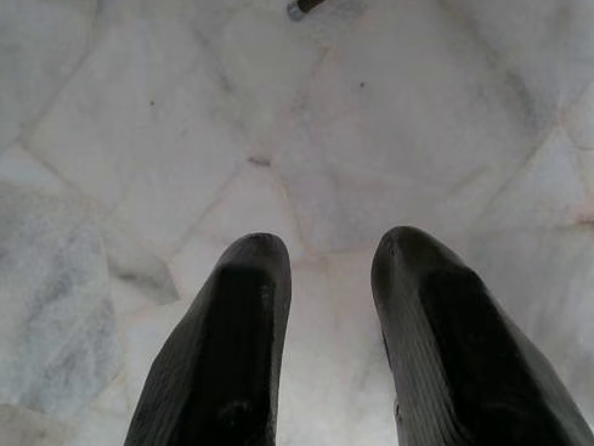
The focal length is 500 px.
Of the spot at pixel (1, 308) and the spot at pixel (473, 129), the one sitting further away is the spot at pixel (1, 308).
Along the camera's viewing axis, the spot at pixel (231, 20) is 76.7cm out.
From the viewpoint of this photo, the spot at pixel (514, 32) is 68.9cm away.
